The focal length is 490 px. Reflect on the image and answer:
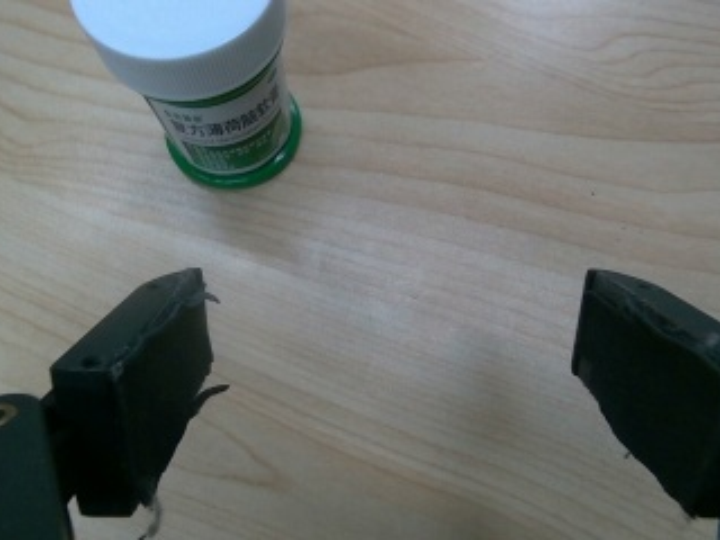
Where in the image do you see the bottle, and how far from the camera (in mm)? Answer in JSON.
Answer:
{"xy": [208, 86], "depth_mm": 94}

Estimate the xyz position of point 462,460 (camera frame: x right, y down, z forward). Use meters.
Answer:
(0.024, 0.045, 0.117)

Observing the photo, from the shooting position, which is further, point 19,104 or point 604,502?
point 19,104

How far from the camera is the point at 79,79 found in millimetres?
147

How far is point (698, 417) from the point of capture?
0.216ft

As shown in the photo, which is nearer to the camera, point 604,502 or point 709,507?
point 709,507

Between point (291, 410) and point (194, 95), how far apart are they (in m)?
0.07

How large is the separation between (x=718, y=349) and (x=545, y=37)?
0.12 meters

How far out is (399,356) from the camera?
12.4 centimetres

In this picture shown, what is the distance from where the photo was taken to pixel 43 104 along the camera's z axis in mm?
145

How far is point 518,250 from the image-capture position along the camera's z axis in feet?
0.44

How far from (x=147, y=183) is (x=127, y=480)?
0.308 feet

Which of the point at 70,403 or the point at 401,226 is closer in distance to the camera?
the point at 70,403

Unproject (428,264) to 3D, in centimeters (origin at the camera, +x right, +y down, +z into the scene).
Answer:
(1.8, -0.1, 13.1)

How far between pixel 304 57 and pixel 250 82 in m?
0.06

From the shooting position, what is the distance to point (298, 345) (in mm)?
124

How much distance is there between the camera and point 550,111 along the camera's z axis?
0.15 m

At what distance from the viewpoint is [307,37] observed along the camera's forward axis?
153 millimetres
